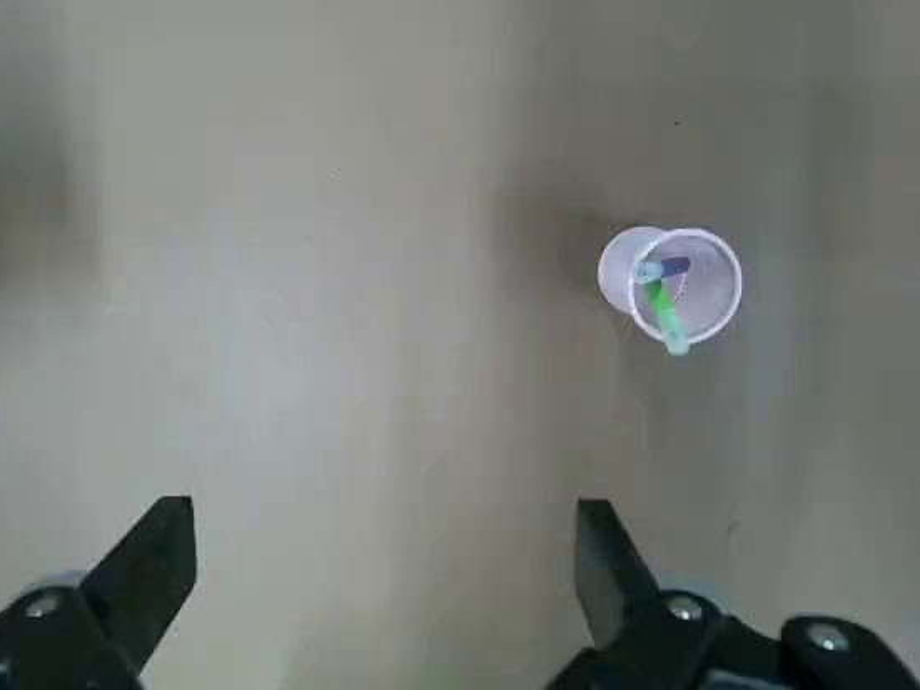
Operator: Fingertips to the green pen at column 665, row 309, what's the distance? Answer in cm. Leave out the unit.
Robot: 41.3
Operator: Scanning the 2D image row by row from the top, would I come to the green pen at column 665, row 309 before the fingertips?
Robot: yes
